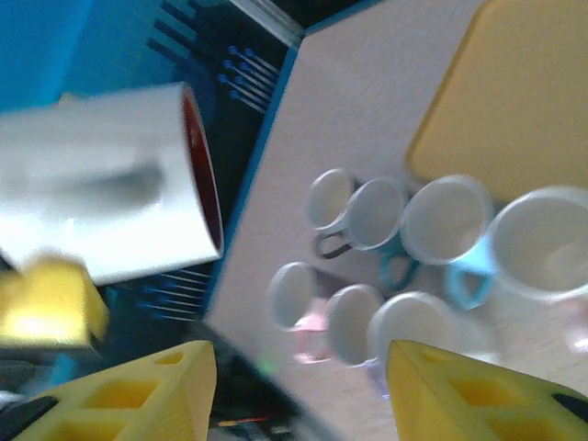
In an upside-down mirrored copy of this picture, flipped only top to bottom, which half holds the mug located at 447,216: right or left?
Right
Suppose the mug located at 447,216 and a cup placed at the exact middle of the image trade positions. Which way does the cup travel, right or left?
Right
